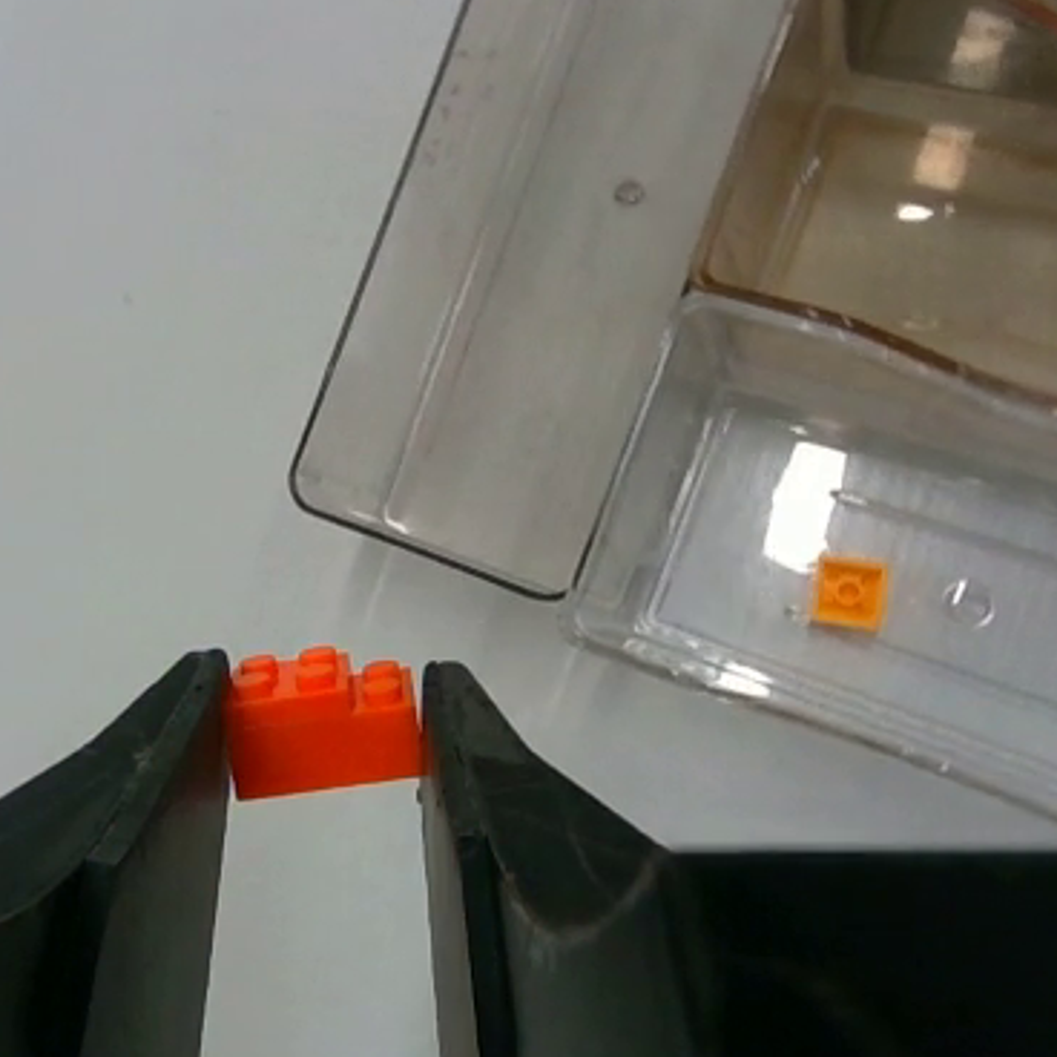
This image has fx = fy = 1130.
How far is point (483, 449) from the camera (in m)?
0.32
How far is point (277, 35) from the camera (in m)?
0.36
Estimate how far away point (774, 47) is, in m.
0.24
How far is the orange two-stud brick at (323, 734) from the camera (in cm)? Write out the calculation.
Physical size ≈ 1.7 cm
Edge pixels: (312, 650), (331, 787)
Apparent size = sqrt((331 - 312)^2 + (787 - 650)^2) = 138 px
Depth = focal length * physical size / apparent size = 1130 * 1.7 / 138 = 13.9 cm
